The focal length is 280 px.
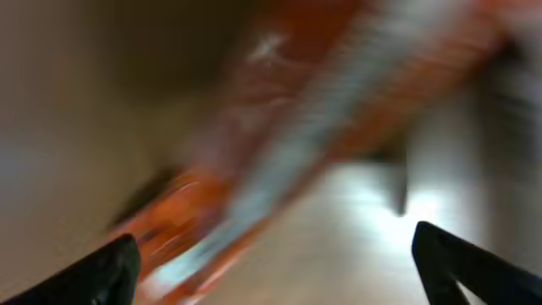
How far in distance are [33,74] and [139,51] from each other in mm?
42

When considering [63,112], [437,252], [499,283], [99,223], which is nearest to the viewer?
[499,283]

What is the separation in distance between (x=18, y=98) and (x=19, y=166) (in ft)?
0.106

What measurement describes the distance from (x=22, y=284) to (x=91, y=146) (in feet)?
0.354

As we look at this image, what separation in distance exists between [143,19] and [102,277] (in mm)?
79

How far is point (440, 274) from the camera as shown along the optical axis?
8.1 centimetres

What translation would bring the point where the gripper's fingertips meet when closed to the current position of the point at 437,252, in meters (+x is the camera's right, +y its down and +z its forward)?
(0.051, -0.005, -0.013)

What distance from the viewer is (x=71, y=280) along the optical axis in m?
0.066

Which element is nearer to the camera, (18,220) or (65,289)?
(65,289)

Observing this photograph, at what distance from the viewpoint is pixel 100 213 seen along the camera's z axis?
12.3cm

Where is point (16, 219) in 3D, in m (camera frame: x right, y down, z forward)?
(-0.120, 0.033, 0.130)

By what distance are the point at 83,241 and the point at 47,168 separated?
0.040 metres

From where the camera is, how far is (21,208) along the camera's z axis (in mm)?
126

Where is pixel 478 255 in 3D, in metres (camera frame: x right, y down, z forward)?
(0.053, 0.026, 0.069)

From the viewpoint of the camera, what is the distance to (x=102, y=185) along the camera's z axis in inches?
4.56

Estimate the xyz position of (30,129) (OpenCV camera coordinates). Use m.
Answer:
(-0.095, -0.009, 0.108)

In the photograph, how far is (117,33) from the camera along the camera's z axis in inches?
3.54

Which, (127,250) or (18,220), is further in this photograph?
(18,220)

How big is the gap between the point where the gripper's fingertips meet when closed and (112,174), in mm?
71

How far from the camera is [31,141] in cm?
11.0

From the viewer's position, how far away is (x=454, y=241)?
0.077 metres

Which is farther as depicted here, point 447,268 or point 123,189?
point 123,189

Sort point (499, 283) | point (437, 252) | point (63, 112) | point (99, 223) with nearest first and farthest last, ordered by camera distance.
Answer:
point (499, 283) < point (437, 252) < point (63, 112) < point (99, 223)

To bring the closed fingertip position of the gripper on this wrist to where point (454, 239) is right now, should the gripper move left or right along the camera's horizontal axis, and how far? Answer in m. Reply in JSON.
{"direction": "right", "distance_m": 0.053}

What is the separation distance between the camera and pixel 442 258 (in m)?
0.079

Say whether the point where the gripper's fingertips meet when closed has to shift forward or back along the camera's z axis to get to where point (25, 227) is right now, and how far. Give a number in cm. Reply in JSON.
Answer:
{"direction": "forward", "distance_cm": 3.6}

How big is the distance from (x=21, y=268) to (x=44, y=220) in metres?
0.041
